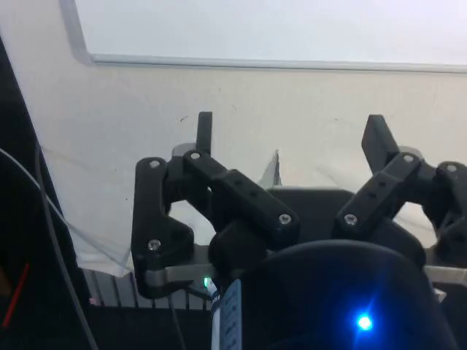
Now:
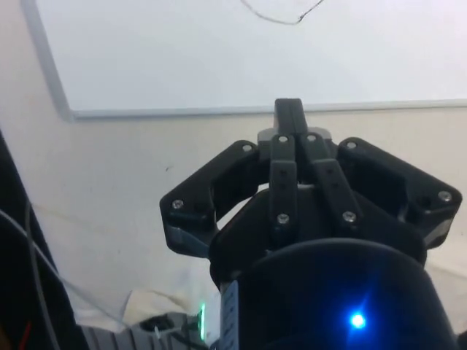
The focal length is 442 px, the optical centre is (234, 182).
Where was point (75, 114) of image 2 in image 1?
[92, 57]
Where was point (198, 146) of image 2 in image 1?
[214, 98]
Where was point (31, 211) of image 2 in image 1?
[40, 155]
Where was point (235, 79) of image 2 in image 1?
[260, 30]
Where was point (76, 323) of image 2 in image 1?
[78, 266]
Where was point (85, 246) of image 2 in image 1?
[92, 191]
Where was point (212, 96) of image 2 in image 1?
[235, 46]
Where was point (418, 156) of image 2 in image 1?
[432, 119]
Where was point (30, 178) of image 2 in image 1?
[41, 120]
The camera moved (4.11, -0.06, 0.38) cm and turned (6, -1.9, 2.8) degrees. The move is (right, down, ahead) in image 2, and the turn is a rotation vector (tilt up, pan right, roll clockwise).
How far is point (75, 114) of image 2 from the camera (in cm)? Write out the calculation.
Match in image 1: (92, 57)
Lens distortion: small
With the camera's turn undone = (92, 57) rotated by (-6, 1.9, -2.8) degrees = (106, 113)
Parallax in x = 106 − 75 = 31 px
Pixels from centre = 106 − 234 = -128 px
Depth = (focal length × move right − pixels from centre × move ahead) ÷ parallax = (442 × 4.11 − (-128) × 0.38) ÷ 31 = (1816.62 − (-48.64)) ÷ 31 = 1865.26 ÷ 31 = 60.2 cm
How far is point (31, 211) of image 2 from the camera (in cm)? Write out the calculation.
Match in image 1: (40, 155)
Lens distortion: small
With the camera's turn undone = (40, 155) rotated by (-6, 1.9, -2.8) degrees = (57, 210)
Parallax in x = 57 − 31 = 26 px
Pixels from centre = 57 − 234 = -177 px
Depth = (focal length × move right − pixels from centre × move ahead) ÷ parallax = (442 × 4.11 − (-177) × 0.38) ÷ 26 = (1816.62 − (-67.26)) ÷ 26 = 1883.88 ÷ 26 = 72.5 cm
